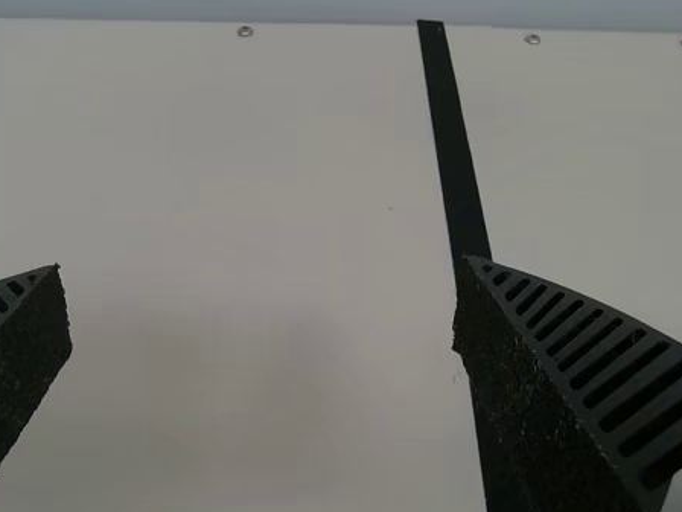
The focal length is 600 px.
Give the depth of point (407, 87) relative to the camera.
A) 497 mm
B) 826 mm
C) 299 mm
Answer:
A
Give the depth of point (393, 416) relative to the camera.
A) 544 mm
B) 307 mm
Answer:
B
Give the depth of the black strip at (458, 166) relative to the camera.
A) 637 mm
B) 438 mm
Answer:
B
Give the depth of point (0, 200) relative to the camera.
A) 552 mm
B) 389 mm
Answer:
B
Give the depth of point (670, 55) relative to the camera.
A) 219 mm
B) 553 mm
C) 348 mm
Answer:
B
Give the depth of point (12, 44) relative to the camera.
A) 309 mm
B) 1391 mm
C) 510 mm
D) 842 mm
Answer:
C
